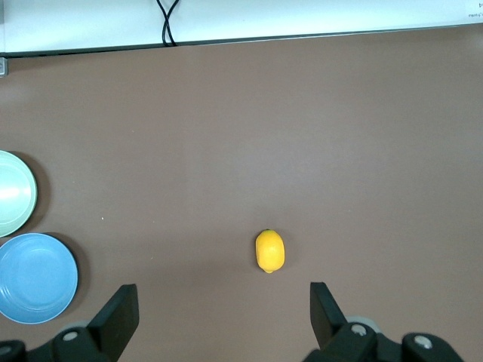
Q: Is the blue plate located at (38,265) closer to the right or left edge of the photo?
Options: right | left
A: left
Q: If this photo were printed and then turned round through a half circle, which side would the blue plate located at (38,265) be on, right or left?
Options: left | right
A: right
